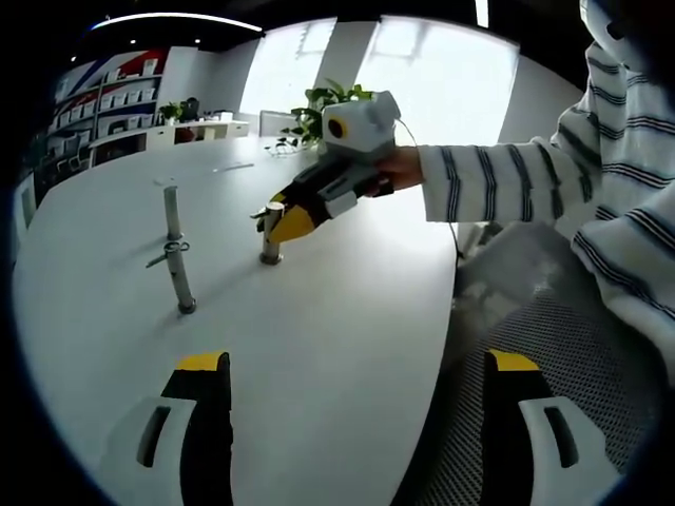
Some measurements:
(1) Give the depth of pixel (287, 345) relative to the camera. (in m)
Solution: 0.162 meters
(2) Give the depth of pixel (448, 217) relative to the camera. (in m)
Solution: 0.265 meters
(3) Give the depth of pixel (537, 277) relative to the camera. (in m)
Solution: 0.217 meters
